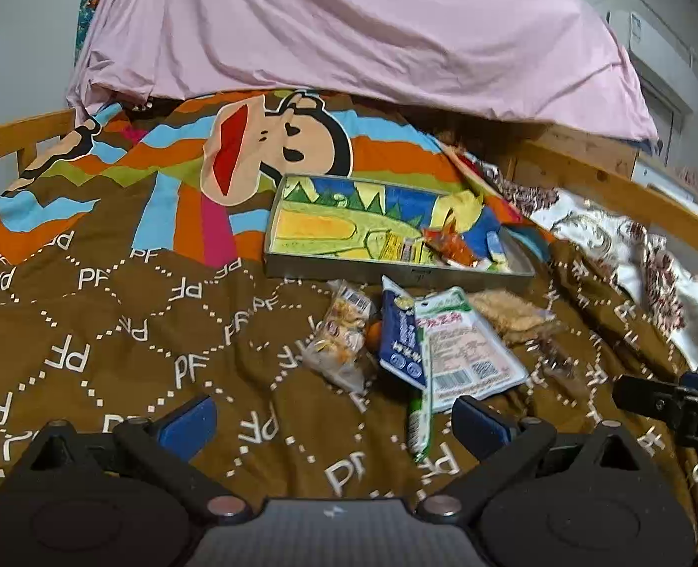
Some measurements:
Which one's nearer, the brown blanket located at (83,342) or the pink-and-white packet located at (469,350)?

The brown blanket.

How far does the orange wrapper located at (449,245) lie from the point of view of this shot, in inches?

About 19.2 inches.

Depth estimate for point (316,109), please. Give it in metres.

About 0.720 metres.

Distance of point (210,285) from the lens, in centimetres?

About 33.8 centimetres.

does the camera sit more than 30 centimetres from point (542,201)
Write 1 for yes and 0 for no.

1

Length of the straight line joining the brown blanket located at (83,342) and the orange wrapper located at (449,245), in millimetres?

About 435 millimetres.

